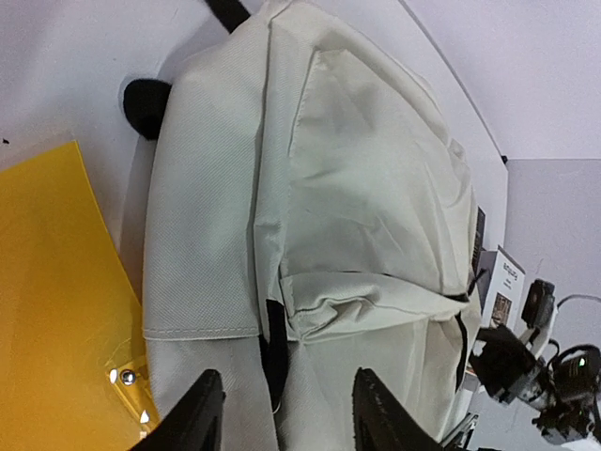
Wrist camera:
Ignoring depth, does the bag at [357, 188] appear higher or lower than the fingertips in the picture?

higher

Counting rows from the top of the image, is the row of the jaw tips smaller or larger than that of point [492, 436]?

smaller

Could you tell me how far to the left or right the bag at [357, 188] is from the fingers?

4.2 centimetres to the right

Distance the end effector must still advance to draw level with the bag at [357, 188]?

13.3 centimetres

